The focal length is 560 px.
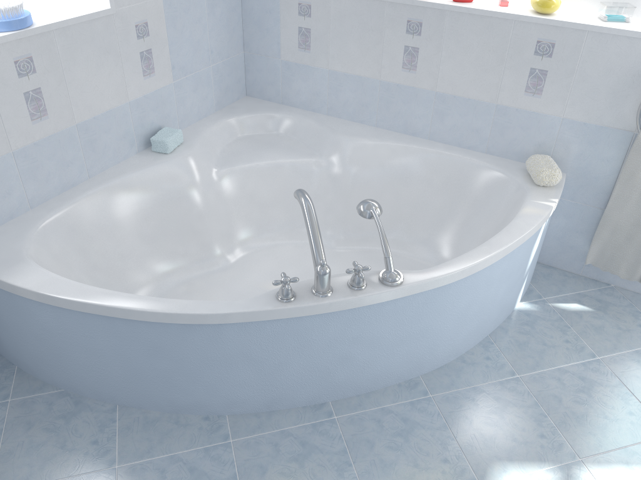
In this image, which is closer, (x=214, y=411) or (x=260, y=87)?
(x=214, y=411)

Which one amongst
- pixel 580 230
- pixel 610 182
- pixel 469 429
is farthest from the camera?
pixel 580 230

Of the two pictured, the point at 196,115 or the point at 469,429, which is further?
the point at 196,115

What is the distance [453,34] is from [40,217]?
165 centimetres

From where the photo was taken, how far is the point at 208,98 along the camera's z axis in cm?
254

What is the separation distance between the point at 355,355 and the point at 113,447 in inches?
30.5

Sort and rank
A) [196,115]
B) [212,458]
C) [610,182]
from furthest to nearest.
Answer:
[196,115]
[610,182]
[212,458]

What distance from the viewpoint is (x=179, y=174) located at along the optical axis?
7.30 ft

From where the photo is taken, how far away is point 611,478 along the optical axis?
1.62m

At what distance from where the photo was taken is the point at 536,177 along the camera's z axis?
2085 mm

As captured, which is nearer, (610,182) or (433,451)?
(433,451)

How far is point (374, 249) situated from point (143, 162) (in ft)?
3.39

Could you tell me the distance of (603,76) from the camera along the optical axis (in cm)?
197

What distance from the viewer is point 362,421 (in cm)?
176

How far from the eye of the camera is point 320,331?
5.32ft

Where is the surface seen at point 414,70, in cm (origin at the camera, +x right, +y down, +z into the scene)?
(39, -70, 231)

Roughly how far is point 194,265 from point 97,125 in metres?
0.66

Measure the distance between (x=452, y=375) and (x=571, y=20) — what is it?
1314 mm

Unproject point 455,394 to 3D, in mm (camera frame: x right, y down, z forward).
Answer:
(451, 516, 1857)

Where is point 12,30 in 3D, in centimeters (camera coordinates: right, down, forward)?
(-92, -63, 166)

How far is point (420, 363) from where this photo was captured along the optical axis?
73.9 inches

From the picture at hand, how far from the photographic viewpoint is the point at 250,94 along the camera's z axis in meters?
2.78

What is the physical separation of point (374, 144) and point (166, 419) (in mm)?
1388
